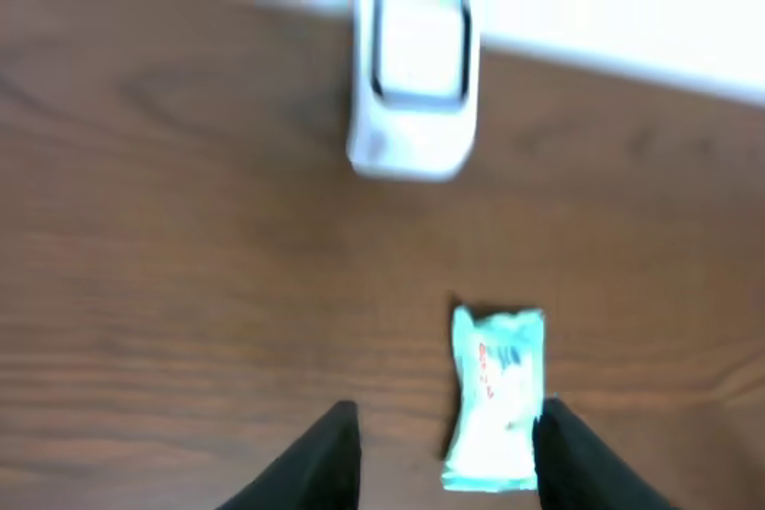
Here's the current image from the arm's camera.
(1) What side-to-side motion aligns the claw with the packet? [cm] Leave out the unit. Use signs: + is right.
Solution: 4.1
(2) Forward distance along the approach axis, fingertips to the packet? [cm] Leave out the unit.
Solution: 20.9
